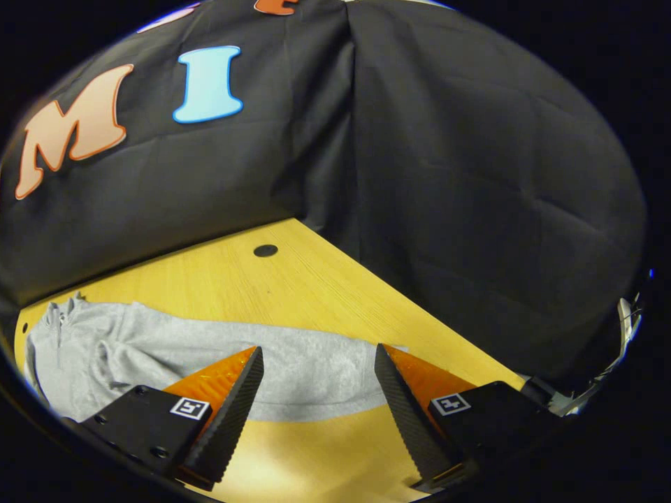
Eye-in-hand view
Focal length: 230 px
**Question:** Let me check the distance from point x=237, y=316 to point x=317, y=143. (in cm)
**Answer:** About 68.7 cm.

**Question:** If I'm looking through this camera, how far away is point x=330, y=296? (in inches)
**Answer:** About 14.1 in.

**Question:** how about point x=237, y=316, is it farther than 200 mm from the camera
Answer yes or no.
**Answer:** Yes.

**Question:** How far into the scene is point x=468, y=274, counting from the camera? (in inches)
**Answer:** About 23.2 in.

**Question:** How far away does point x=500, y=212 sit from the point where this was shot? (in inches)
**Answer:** About 18.7 in.

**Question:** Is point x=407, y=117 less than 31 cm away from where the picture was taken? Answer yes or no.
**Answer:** No.

